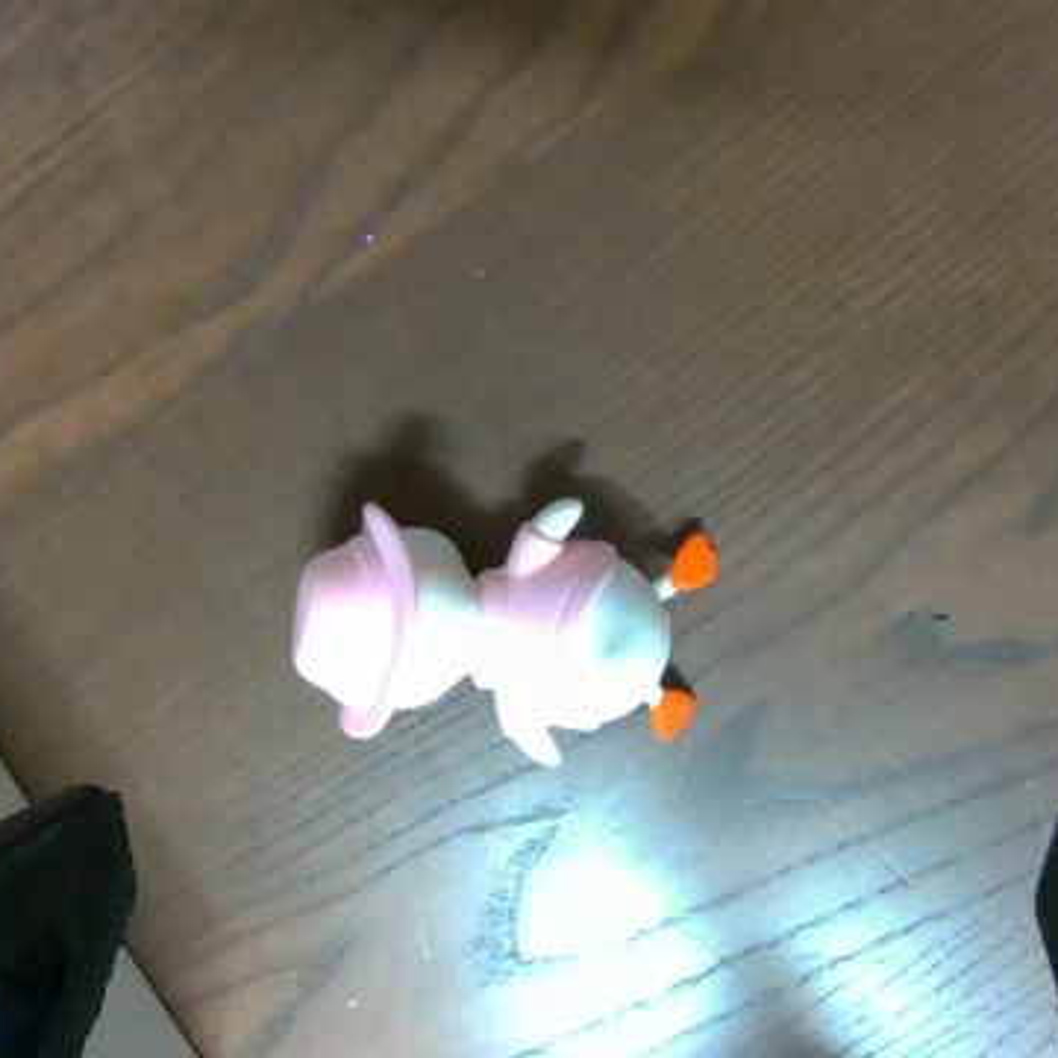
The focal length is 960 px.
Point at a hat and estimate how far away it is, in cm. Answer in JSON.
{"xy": [360, 577], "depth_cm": 25.6}
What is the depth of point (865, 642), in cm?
30.1
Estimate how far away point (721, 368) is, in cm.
29.2
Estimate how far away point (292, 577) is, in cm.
30.6
